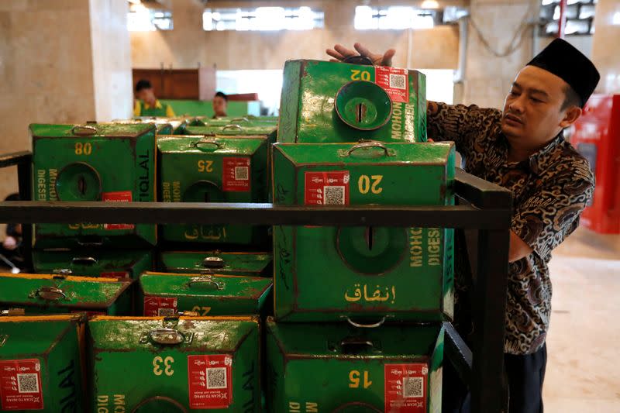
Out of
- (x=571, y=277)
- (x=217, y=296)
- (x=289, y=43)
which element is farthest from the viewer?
(x=289, y=43)

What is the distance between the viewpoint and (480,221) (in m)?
1.07

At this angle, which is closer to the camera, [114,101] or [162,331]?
[162,331]

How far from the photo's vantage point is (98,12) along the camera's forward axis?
5105 millimetres

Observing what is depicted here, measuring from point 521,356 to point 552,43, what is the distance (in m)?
1.01

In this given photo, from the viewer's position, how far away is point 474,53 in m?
12.7

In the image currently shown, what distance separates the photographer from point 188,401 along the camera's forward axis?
1.20 meters

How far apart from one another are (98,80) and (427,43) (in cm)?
1109

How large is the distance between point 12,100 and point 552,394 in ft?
17.1

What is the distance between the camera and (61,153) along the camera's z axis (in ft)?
5.63

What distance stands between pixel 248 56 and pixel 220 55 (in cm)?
78

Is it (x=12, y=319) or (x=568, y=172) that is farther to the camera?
(x=568, y=172)

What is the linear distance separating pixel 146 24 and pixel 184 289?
49.7ft

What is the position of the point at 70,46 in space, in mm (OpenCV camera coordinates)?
(-2249, -1504, 4992)

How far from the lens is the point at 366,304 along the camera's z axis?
1217 millimetres

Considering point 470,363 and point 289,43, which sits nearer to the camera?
point 470,363

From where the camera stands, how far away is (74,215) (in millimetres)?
1112

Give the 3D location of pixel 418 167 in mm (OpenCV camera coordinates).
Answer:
(237, -85, 1166)

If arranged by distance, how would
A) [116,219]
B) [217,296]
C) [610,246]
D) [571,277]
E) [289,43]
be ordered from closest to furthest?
[116,219]
[217,296]
[571,277]
[610,246]
[289,43]

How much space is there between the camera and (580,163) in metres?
1.59

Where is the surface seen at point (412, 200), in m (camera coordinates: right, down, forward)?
(0.23, -0.01, 1.17)

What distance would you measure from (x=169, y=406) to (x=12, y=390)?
0.36 meters

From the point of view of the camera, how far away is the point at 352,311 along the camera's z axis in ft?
4.00
